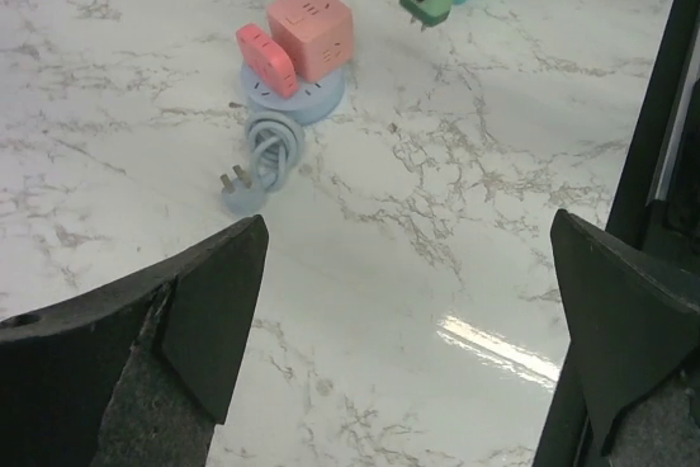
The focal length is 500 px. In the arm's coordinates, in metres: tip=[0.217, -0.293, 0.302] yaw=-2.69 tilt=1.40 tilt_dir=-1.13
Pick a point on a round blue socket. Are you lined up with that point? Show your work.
Round blue socket: at (313, 99)
Where the gripper would land, going straight down: (403, 367)
Offset right in the picture: about -0.088 m
Offset up in the picture: about 0.237 m
Picture right, in the arm's axes = (cos(yaw), sin(yaw)) = (cos(-2.69), sin(-2.69)) = (-0.900, -0.436)
Picture up, in the arm's axes = (-sin(yaw), cos(yaw)) = (0.436, -0.900)
Move = offset right * picture right + offset up * picture up = -0.088 * (-0.900, -0.436) + 0.237 * (0.436, -0.900) = (0.183, -0.175) m
Goal = tip + move = (0.217, -0.293) + (0.183, -0.175) = (0.400, -0.468) m
Length of the move = sqrt(0.183^2 + (-0.175)^2) = 0.253 m
Lined up (within 0.02 m)? 0.253 >= 0.02, so no
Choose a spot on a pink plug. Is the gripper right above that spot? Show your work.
Pink plug: at (266, 57)
Where the gripper would land, going straight down: (403, 367)
Offset right in the picture: about -0.120 m
Offset up in the picture: about 0.238 m
Picture right, in the arm's axes = (cos(yaw), sin(yaw)) = (cos(-2.69), sin(-2.69)) = (-0.900, -0.436)
Picture up, in the arm's axes = (-sin(yaw), cos(yaw)) = (0.436, -0.900)
Move = offset right * picture right + offset up * picture up = -0.120 * (-0.900, -0.436) + 0.238 * (0.436, -0.900) = (0.212, -0.162) m
Goal = tip + move = (0.217, -0.293) + (0.212, -0.162) = (0.429, -0.455) m
Length of the move = sqrt(0.212^2 + (-0.162)^2) = 0.267 m
Lined up (within 0.02 m)? 0.267 >= 0.02, so no
